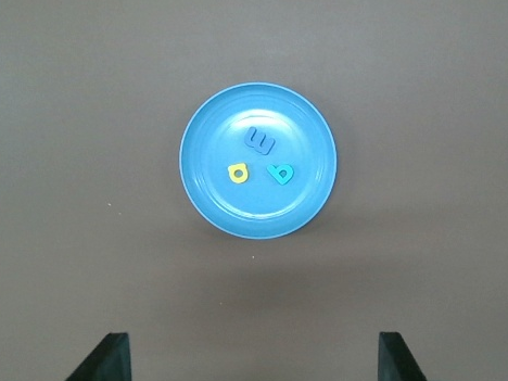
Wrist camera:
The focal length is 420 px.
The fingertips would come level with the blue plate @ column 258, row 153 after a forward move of 38.8 cm.
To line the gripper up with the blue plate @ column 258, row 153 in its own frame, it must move 6.6 cm up.
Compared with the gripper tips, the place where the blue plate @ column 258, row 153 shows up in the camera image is higher.
